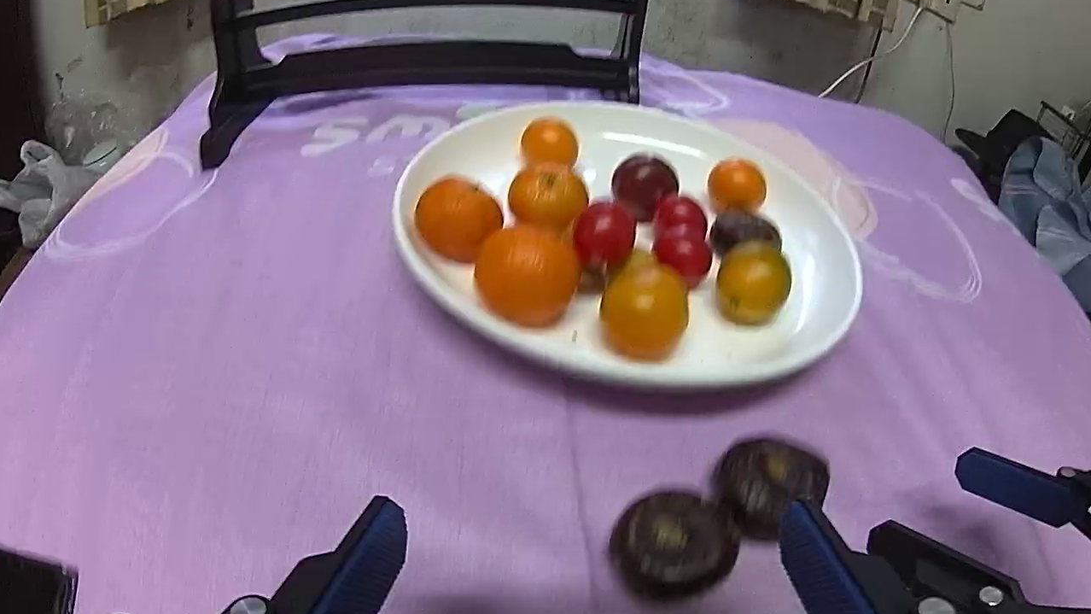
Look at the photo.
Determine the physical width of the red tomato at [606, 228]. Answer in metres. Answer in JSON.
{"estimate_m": 0.027}
